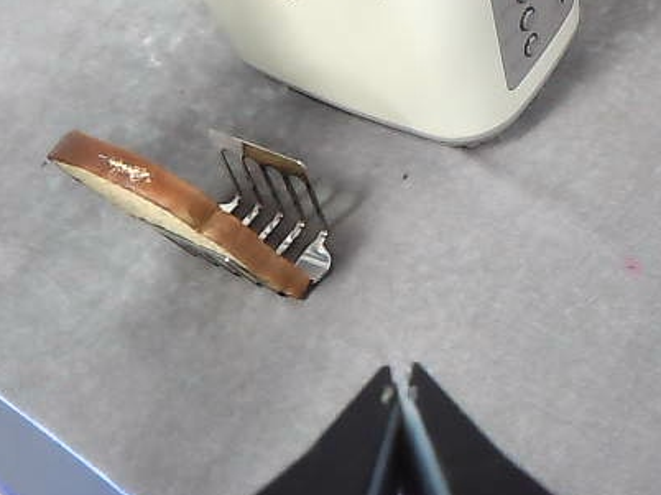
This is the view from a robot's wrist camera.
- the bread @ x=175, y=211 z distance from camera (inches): 14.9
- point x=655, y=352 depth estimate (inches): 15.0
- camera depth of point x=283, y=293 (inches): 18.4
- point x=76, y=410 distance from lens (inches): 19.1
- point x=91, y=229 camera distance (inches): 22.0
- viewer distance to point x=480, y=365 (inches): 16.2
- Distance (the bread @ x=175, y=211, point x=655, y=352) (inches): 10.2
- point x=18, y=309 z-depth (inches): 21.4
